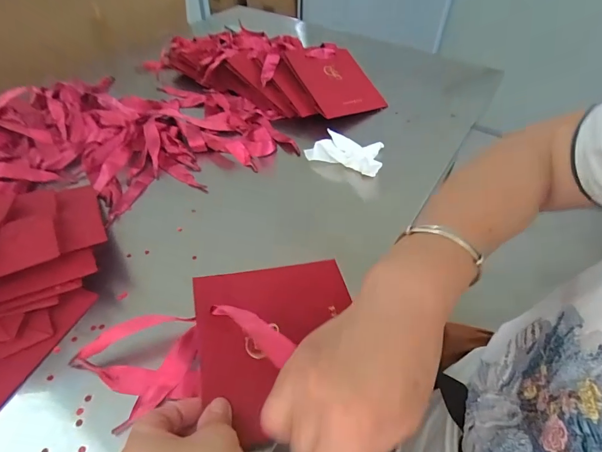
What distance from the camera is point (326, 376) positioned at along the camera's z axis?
0.19 meters

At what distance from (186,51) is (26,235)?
0.45 meters

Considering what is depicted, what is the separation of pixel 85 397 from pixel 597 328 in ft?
1.17

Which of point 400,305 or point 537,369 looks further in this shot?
point 537,369

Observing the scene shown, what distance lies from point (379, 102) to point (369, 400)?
523mm

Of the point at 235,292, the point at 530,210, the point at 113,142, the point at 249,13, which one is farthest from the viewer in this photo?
the point at 249,13

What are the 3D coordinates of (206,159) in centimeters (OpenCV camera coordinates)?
(-13.7, -9.6, 50.8)

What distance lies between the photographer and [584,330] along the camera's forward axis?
20.4cm

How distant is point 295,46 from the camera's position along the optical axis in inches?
23.15

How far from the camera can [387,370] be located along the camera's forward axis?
0.19 m

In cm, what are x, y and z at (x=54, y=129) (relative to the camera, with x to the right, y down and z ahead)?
(-35.5, -13.8, 50.5)

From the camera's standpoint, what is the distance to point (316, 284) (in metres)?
0.34

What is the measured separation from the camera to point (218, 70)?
59.1 cm

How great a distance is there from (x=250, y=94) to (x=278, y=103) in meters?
0.05

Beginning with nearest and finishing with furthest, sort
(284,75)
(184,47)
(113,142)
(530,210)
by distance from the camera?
(530,210) < (113,142) < (284,75) < (184,47)

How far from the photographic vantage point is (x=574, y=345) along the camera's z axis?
209 mm

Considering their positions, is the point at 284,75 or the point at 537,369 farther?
the point at 284,75

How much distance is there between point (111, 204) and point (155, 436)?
30.0cm

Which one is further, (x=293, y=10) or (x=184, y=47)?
(x=293, y=10)

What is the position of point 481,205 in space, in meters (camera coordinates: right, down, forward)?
(0.143, -0.016, 0.277)

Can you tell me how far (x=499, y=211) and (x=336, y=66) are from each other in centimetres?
42.5

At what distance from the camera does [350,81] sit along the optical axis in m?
0.59

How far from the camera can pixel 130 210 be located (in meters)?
0.42
